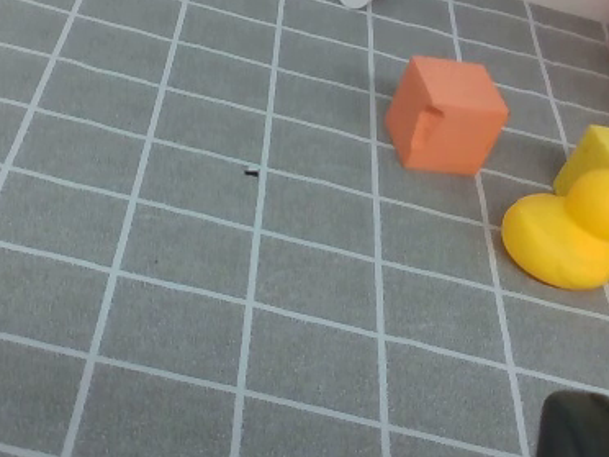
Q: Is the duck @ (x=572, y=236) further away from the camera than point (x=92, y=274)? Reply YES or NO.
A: YES
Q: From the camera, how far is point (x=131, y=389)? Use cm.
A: 31.7 centimeters
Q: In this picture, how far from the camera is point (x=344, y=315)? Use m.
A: 0.372 meters
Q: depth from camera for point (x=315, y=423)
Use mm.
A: 329 millimeters
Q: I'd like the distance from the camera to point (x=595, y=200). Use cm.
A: 40.8 centimeters
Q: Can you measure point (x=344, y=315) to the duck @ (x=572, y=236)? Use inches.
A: 4.1 inches
